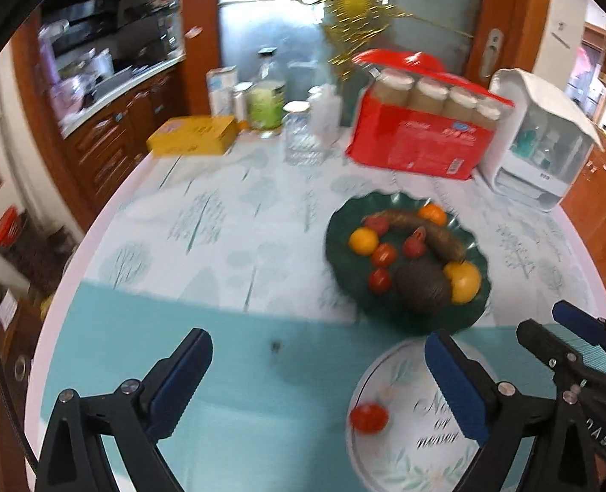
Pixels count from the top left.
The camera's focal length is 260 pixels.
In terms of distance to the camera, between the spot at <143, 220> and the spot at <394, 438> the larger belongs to the spot at <143, 220>.
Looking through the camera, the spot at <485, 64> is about 42 centimeters away.
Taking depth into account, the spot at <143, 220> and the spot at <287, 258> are 25 centimeters apart.
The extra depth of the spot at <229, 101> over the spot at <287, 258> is 18 centimeters.
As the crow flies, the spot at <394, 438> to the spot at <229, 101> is 66 centimeters.
